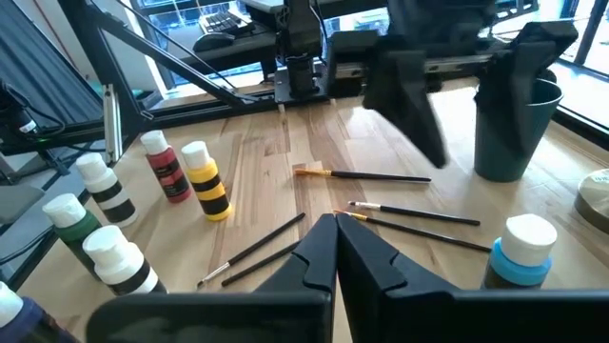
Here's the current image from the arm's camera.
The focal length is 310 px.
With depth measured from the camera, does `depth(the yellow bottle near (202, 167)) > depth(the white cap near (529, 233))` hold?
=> Yes
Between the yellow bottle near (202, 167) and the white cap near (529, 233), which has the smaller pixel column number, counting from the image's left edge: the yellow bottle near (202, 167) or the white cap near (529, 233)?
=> The yellow bottle
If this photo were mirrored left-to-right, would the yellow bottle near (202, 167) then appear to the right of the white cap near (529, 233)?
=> Yes
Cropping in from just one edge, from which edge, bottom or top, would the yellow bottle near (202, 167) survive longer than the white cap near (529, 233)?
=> Bottom
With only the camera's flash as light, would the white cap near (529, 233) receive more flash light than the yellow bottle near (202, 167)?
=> Yes
